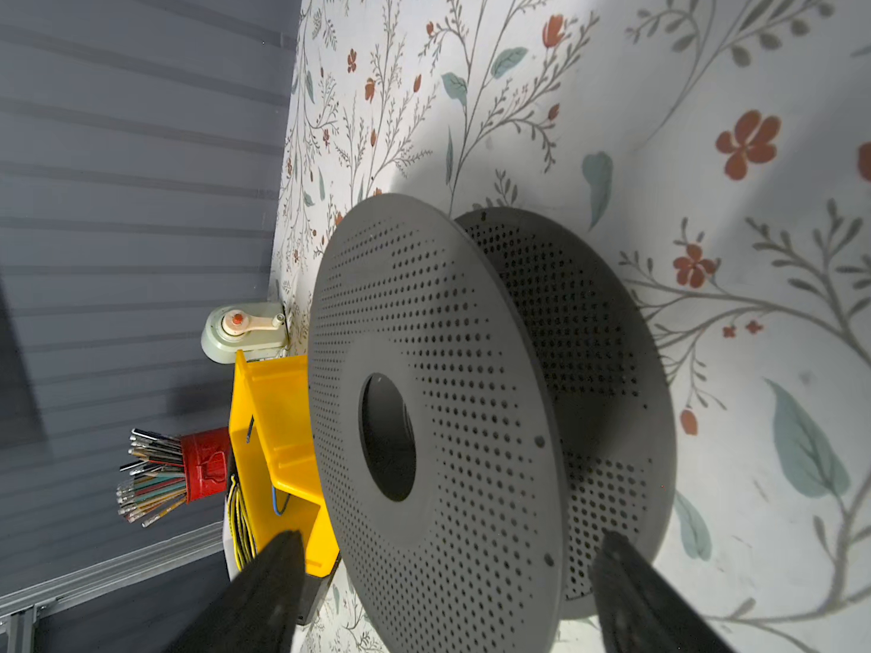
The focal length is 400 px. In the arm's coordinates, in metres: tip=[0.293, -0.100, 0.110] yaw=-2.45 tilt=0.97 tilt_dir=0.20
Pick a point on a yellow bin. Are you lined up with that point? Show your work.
Yellow bin: pixel (270, 418)
Spot straight below the gripper: (527, 513)
Gap right in the image ~ -0.284 m
Gap up in the image ~ -0.037 m, ignoring height (the point only appears above the landing spot because of the viewpoint)
Image right, in the arm's axes = (cos(yaw), sin(yaw)) = (cos(-2.45), sin(-2.45)) = (-0.770, -0.638)
Image up, in the arm's axes = (-sin(yaw), cos(yaw)) = (0.638, -0.770)
Move = gap right * image right + gap up * image up = -0.284 * (-0.770, -0.638) + (-0.037) * (0.638, -0.770) = (0.195, 0.210) m
New position = tip + move = (0.293, -0.100) + (0.195, 0.210) = (0.488, 0.110) m
Distance to move = sqrt(0.195**2 + 0.210**2) = 0.287 m
Lined up (within 0.02 m)? 0.287 >= 0.02, so no
